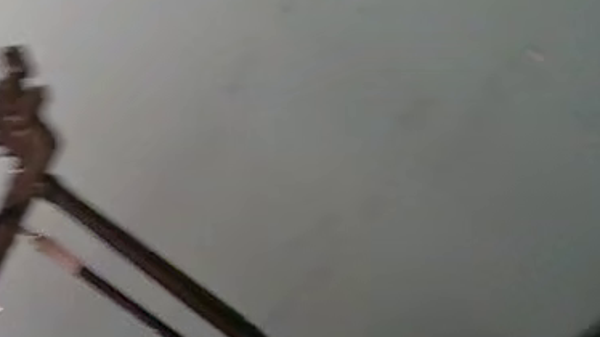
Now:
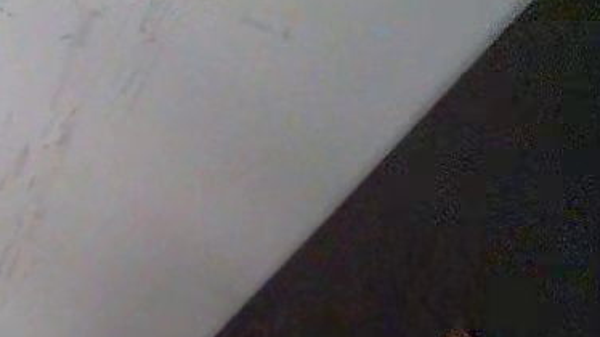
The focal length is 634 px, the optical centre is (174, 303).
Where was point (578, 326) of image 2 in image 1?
out of view
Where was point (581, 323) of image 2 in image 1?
out of view
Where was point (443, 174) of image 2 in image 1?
out of view
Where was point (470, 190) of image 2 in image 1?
out of view
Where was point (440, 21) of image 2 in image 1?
out of view
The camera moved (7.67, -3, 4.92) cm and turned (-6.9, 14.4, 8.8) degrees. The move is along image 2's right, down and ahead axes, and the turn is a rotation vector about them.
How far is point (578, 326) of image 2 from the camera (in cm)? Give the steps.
Match in image 1: out of view, so can't triangulate
Estimated depth ≈ 21.7 cm
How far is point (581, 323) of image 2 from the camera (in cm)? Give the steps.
Match in image 1: out of view, so can't triangulate
Estimated depth ≈ 21.7 cm
